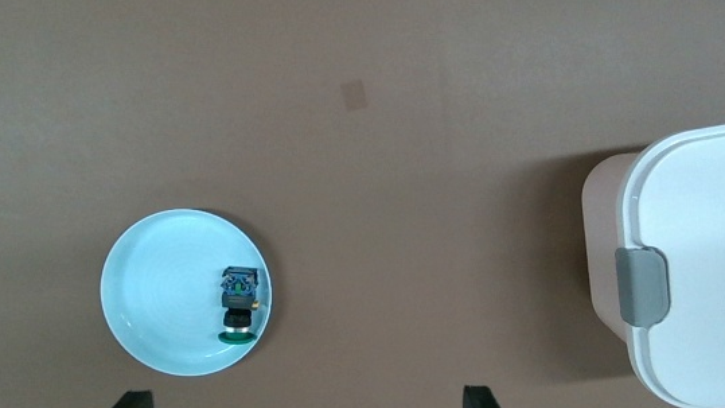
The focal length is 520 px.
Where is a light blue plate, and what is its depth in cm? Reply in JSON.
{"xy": [166, 267], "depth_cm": 57.3}
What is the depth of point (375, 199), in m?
0.568
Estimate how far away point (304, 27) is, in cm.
54.8
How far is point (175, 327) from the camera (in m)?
0.580
